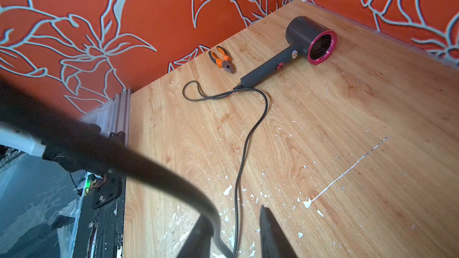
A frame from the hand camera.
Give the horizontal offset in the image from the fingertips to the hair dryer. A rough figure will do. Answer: Best guess: 168 mm to the right.
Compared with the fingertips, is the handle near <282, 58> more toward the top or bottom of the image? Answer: The handle near <282, 58> is closer to the top edge than the fingertips.
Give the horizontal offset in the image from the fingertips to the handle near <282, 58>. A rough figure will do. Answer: Best guess: 112 mm to the right.
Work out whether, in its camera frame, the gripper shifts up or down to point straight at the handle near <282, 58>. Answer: Head up to aim at the handle near <282, 58>.
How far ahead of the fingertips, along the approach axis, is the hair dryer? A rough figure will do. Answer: About 354 mm, forward only.
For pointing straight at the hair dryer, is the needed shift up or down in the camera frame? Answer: Looks like up.
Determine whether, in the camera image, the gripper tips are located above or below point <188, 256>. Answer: In the camera image, the gripper tips are above point <188, 256>.
